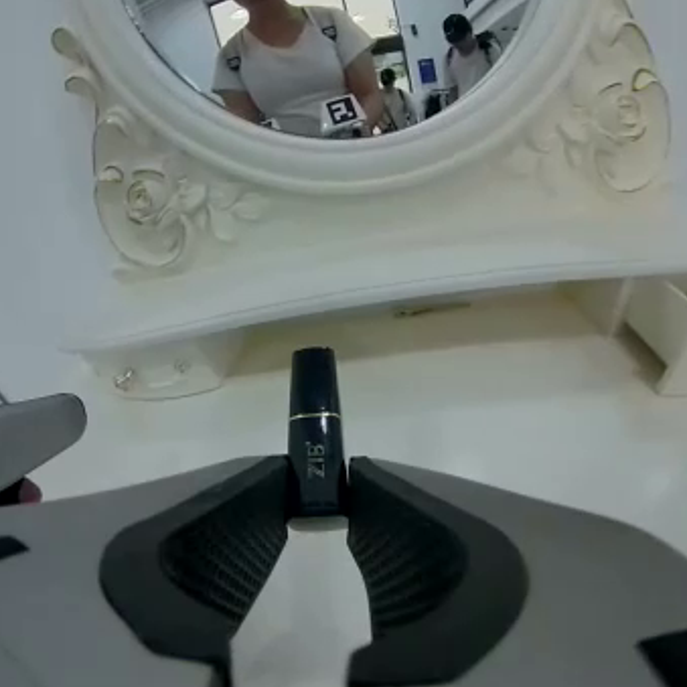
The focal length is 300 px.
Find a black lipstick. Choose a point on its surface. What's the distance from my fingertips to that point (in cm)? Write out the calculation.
Where the fingertips would meet: at (303, 452), depth ~ 10.7 cm
Black lipstick: at (317, 412), depth ~ 12.1 cm
Ahead = object depth - fingertip depth = 12.1 - 10.7 = 1.4 cm
Right of the fingertips ~ 0.5 cm
Down from the fingertips ~ -1.1 cm
Distance = sqrt(ahead**2 + right**2 + down**2) = sqrt(1.4**2 + 0.5**2 + (-1.1)**2) = 1.8 cm
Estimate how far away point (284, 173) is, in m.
0.276
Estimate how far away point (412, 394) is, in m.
0.245
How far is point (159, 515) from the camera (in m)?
0.057
